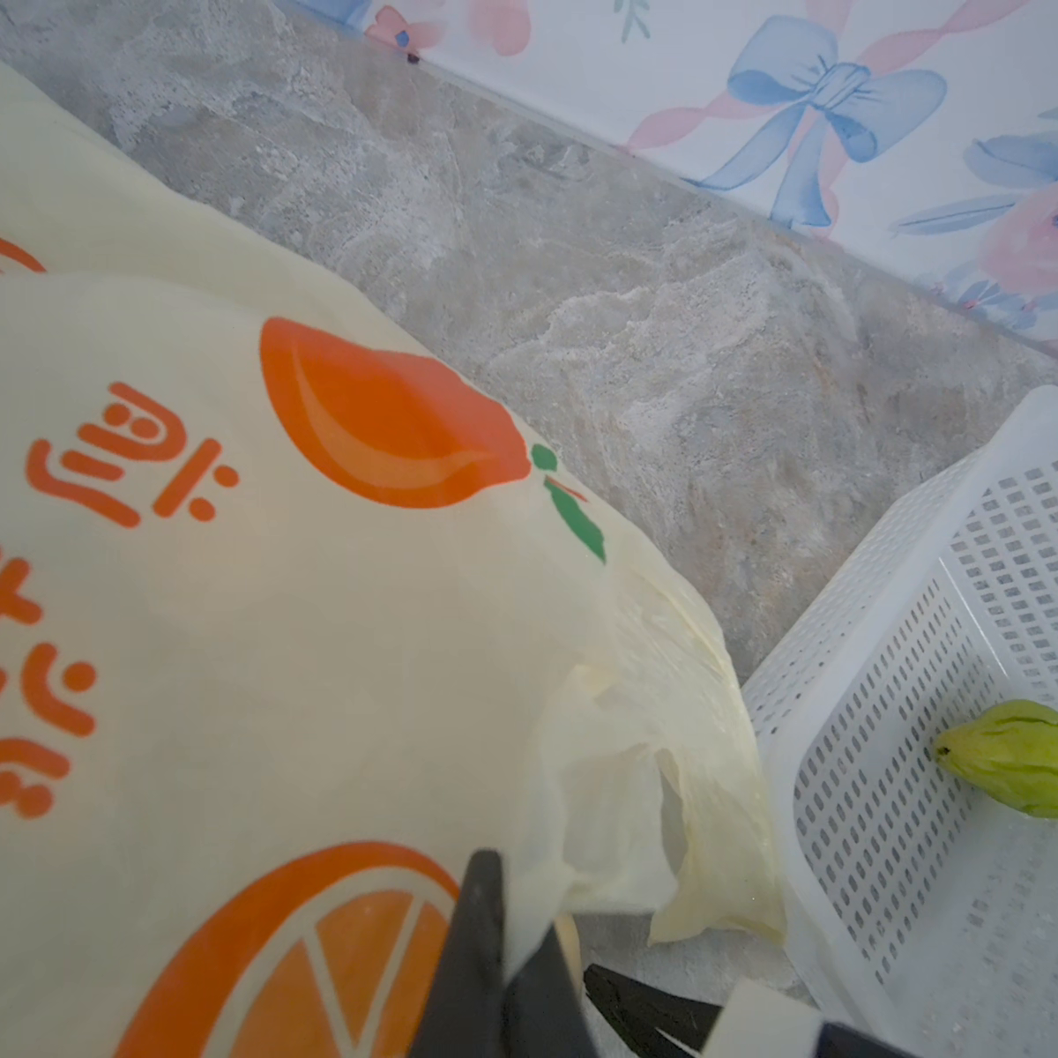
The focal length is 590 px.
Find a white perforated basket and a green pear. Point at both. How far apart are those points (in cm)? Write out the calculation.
White perforated basket: pixel (987, 931), depth ≈ 35.3 cm
Green pear: pixel (1017, 751), depth ≈ 37.4 cm
Gap across the image ≈ 10.0 cm
Depth gap = 37.4 − 35.3 = 2.1 cm
Straight-line distance = √(gap across the image² + depth gap²) = √(10.0² + 2.1²) = 10.2 cm
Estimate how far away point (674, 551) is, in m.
0.342
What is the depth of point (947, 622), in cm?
43.6
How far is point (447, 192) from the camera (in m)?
0.327
